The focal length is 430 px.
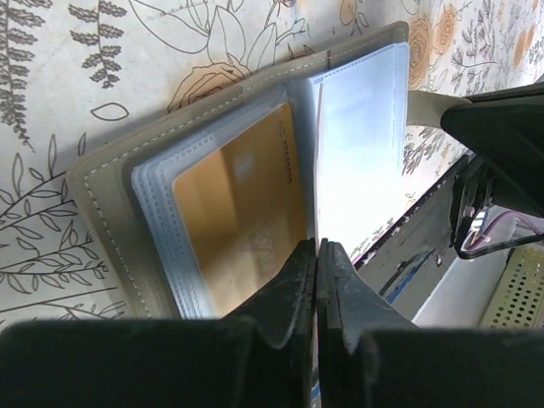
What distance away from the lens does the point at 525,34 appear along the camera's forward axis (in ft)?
1.337

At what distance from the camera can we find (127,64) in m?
0.110

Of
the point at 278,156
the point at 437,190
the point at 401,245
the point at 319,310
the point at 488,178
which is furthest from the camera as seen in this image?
the point at 488,178

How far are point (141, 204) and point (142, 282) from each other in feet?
0.088

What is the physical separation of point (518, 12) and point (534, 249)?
1.988 ft

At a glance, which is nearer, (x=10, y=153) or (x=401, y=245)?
(x=10, y=153)

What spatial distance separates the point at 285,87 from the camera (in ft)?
0.473

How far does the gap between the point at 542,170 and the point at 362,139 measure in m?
0.090

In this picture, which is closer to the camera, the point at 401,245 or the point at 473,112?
the point at 473,112

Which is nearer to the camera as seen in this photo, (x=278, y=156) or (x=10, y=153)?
(x=10, y=153)

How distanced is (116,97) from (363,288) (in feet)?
0.251

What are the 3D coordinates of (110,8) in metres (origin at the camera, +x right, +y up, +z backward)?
(-0.037, 0.046, -0.103)

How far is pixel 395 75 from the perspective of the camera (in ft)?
0.593

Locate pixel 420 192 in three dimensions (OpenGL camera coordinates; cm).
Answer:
(10.8, 0.8, -29.8)

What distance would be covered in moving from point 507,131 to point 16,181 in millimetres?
194

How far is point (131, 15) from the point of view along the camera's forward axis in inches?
4.19

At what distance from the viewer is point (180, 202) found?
0.118 metres

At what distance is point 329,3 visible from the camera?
0.525ft

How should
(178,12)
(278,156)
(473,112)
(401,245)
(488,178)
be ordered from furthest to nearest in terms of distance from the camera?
(488,178), (401,245), (473,112), (278,156), (178,12)

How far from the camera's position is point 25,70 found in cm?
9.4

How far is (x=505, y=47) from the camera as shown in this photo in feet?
1.191

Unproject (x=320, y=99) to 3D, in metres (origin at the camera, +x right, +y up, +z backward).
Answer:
(0.018, 0.038, -0.150)

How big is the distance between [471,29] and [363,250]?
0.590 ft
